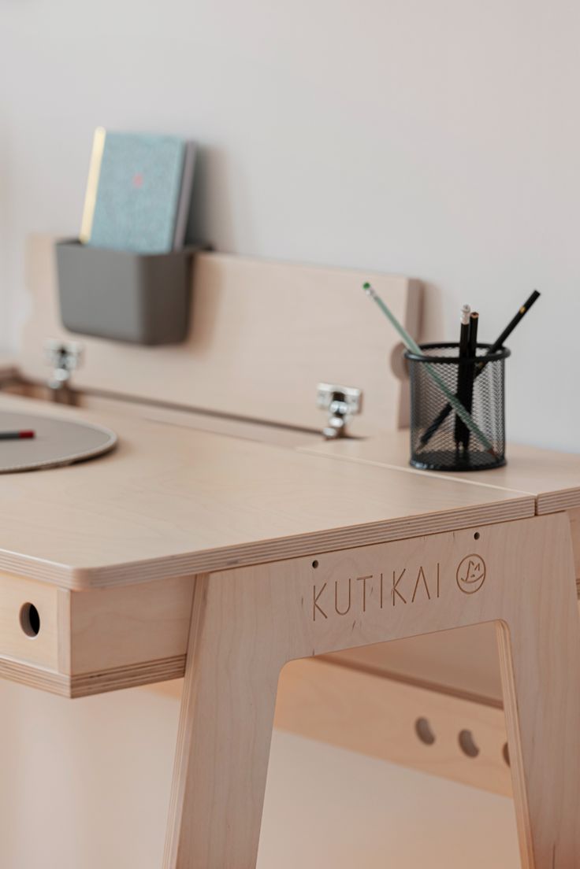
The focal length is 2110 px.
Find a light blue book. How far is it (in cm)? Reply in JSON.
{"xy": [133, 191], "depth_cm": 208.4}
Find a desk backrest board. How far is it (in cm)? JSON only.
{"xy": [249, 343], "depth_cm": 204.4}
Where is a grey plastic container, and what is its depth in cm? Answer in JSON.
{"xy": [125, 293], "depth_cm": 206.6}
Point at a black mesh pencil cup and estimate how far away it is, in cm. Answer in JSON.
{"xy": [456, 408], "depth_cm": 171.1}
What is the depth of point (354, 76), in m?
1.951
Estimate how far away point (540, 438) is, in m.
1.871
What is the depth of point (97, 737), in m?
2.187
